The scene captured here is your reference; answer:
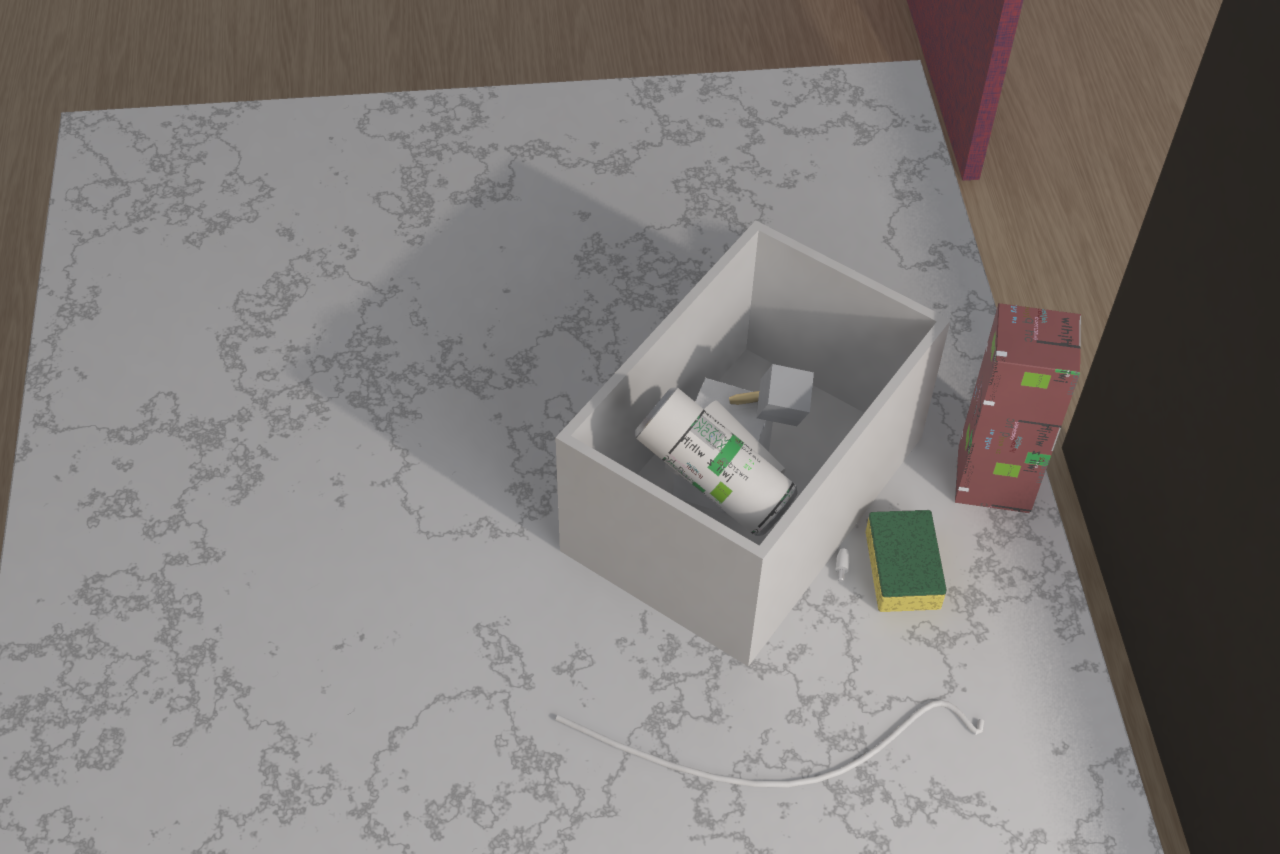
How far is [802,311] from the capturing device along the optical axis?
62.02 inches

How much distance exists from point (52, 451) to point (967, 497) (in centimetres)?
84.2

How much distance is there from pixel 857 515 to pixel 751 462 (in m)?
0.203

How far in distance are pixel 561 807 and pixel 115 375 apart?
621 millimetres

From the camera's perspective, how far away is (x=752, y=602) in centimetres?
138.1

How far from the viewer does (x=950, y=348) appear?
167.6 centimetres

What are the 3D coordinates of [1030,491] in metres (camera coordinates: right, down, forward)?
(0.349, 0.058, 1.533)

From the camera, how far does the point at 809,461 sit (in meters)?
1.588

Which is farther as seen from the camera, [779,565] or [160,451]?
[160,451]

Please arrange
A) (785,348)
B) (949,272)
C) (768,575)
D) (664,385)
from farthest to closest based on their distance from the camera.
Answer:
1. (949,272)
2. (785,348)
3. (664,385)
4. (768,575)

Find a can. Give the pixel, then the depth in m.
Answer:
[716, 462], 1.365 m

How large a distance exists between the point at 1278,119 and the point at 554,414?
83.9 cm

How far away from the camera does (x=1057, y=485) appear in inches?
100.74

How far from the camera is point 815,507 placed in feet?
4.556

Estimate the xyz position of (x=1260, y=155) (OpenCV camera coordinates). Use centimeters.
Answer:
(67.3, -29.4, 185.9)

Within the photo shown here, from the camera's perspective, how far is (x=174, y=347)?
5.450 feet

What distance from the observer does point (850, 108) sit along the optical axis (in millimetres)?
1880

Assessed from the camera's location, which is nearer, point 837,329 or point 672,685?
point 672,685
